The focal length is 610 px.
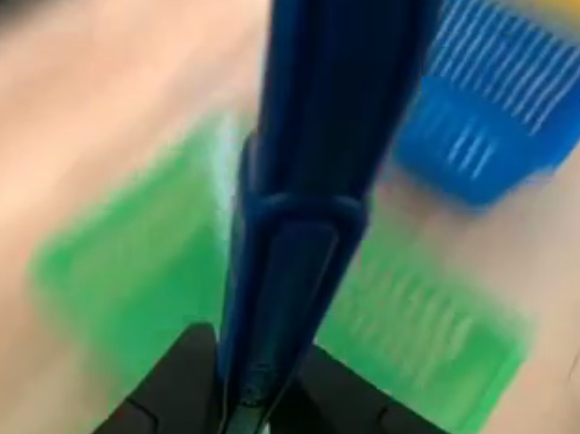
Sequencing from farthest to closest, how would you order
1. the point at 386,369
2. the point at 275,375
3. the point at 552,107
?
the point at 552,107
the point at 386,369
the point at 275,375

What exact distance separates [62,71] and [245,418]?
0.30m

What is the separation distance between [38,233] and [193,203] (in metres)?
0.08

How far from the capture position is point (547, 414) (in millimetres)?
282

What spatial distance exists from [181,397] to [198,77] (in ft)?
1.00

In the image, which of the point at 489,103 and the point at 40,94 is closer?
the point at 40,94

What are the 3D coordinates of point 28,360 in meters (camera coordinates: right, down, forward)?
(-0.109, 0.060, 0.236)

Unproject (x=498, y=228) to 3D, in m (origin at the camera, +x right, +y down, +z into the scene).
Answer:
(0.108, 0.007, 0.341)

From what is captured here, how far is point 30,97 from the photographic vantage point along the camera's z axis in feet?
1.05

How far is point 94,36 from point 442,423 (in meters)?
0.29

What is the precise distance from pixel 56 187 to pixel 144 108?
7.2 centimetres

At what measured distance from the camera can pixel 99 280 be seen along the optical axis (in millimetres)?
235

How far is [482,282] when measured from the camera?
317 mm

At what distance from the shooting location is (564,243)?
34.5 cm

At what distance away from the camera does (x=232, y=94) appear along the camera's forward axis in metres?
0.36

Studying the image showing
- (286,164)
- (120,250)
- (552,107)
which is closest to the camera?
(286,164)

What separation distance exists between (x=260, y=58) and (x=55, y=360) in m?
0.23

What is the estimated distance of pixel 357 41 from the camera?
0.140 ft

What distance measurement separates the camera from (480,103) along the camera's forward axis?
1.274 feet

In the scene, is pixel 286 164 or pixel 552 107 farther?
pixel 552 107

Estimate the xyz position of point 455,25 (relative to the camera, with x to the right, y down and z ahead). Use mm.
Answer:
(95, -112, 382)

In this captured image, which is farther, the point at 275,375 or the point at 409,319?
the point at 409,319

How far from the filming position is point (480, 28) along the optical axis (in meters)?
0.38
